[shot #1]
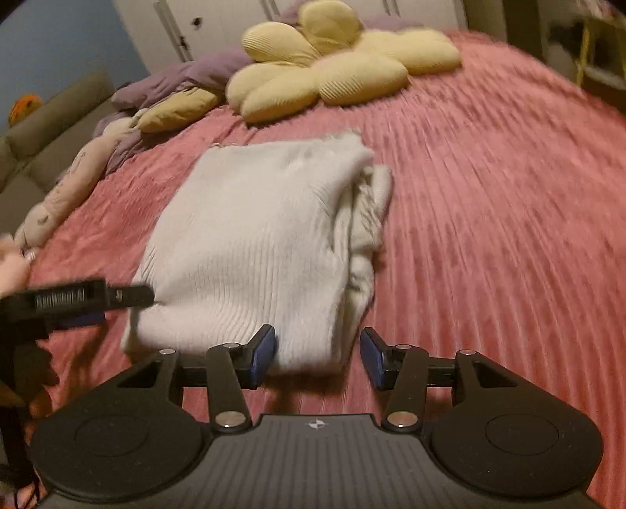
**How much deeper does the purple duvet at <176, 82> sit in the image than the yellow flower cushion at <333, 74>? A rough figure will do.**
About 17 inches.

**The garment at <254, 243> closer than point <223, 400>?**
No.

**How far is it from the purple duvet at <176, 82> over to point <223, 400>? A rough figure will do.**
About 45 inches.

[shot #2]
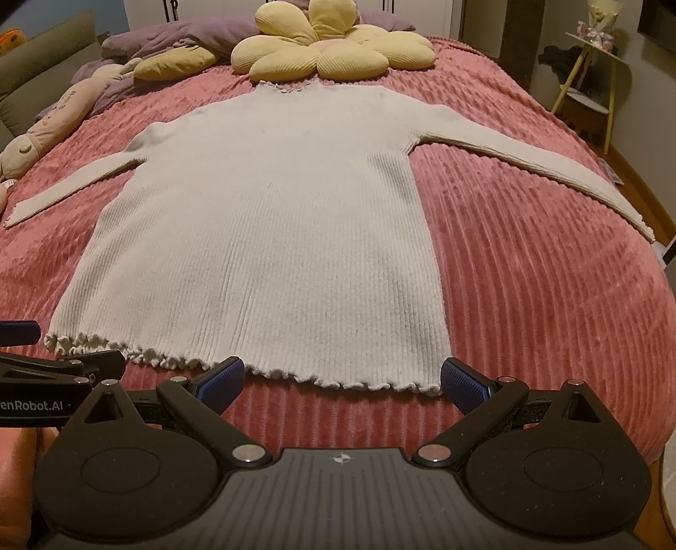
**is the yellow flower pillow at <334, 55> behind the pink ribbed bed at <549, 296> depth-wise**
Yes.

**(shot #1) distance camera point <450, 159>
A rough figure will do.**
About 10 inches.

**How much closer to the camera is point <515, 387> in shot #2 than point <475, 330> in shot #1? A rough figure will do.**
2 inches.

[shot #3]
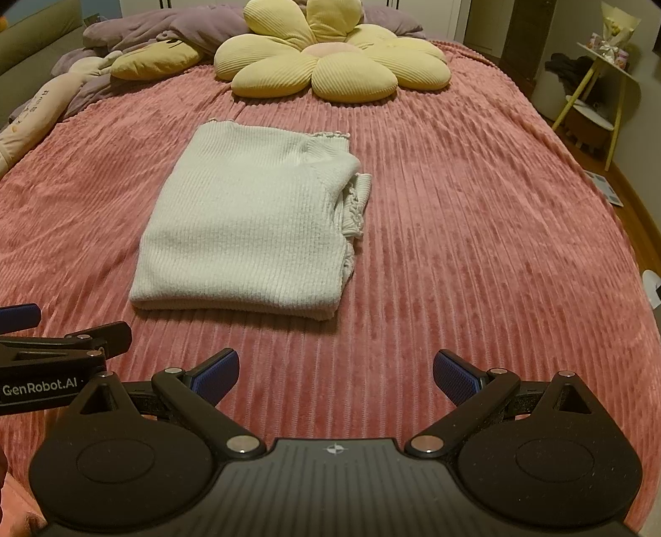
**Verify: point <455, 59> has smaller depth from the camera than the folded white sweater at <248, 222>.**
No.

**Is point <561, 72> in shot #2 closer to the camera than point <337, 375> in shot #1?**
No.

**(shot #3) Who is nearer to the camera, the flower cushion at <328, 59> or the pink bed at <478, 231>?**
The pink bed.

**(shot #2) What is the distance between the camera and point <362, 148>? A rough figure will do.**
About 14 inches.

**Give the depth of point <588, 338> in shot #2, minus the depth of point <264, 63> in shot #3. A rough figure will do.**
-11 inches.

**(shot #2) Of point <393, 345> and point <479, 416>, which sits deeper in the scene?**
Point <393, 345>.

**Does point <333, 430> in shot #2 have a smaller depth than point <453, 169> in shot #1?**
Yes.

